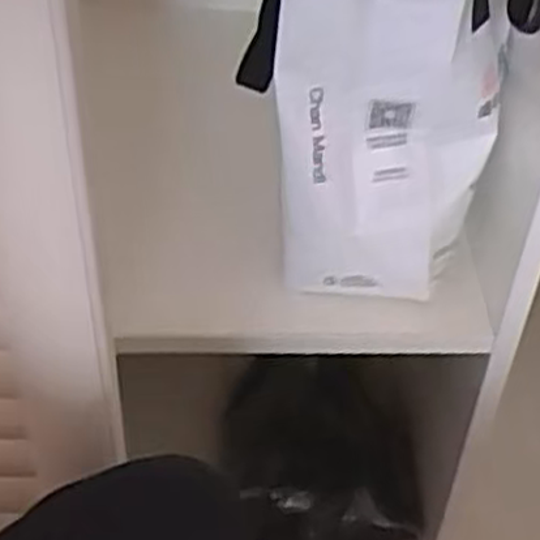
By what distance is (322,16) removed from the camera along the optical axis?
543 millimetres

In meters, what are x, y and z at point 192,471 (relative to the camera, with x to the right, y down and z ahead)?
(-0.041, 0.109, 0.511)

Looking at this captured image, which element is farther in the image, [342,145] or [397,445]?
[397,445]

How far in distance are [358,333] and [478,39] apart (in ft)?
0.73

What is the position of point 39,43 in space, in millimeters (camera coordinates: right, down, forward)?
(-101, -99, 428)

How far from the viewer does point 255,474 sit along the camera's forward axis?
3.247 feet

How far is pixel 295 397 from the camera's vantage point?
100.6cm

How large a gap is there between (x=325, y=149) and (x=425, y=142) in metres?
0.07

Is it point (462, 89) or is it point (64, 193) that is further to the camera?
point (462, 89)

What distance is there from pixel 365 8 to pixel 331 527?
56.2 centimetres

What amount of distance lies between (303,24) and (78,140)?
6.37 inches

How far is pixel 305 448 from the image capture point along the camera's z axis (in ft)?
3.24

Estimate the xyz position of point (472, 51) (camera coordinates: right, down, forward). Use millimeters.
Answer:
(125, -134, 580)

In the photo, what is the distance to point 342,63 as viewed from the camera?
56.8cm

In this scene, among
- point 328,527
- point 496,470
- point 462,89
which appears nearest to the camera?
point 462,89

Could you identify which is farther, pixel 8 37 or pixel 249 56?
pixel 249 56

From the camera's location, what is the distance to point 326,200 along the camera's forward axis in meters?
0.65

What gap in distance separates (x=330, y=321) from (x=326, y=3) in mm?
245

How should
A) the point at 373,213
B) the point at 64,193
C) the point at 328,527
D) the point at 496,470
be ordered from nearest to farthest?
1. the point at 64,193
2. the point at 373,213
3. the point at 328,527
4. the point at 496,470

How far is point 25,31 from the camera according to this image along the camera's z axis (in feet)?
1.39

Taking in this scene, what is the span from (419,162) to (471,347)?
0.474ft

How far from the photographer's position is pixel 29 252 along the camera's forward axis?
0.51 meters

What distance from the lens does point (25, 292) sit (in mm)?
525
